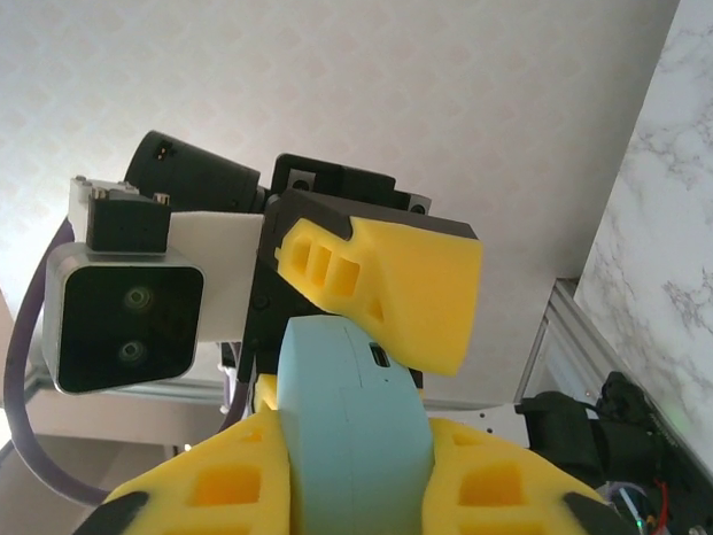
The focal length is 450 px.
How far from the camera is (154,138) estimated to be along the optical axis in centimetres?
19.8

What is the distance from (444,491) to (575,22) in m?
0.67

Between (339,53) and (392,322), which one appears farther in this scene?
(339,53)

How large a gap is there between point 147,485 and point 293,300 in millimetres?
96

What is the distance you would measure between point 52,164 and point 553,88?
0.72m

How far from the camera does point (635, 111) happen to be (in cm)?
62.2

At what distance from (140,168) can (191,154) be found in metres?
0.02

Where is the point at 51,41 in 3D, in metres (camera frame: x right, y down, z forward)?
(-0.395, -0.292, 0.574)

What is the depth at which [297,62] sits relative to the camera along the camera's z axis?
0.59m

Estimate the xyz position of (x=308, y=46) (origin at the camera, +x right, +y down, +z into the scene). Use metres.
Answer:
(-0.063, -0.288, 0.581)

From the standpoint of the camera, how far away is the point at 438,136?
63.5 centimetres

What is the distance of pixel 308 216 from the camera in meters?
0.12

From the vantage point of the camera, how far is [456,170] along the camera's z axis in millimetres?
657

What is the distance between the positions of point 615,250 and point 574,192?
12.9 cm

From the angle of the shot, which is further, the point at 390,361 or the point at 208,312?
the point at 208,312

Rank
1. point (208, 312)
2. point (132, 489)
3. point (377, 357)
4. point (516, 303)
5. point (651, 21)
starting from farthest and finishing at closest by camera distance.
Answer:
point (516, 303), point (651, 21), point (208, 312), point (377, 357), point (132, 489)

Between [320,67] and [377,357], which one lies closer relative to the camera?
[377,357]

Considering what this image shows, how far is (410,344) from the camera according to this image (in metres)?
0.09

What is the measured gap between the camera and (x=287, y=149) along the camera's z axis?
0.64m

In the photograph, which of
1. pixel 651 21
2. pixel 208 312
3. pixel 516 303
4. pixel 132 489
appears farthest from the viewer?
pixel 516 303

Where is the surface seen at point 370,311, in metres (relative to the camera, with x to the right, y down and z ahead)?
(0.003, 0.010, 0.099)

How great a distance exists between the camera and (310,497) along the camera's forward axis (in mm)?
61

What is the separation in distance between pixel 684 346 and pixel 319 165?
1.550 ft
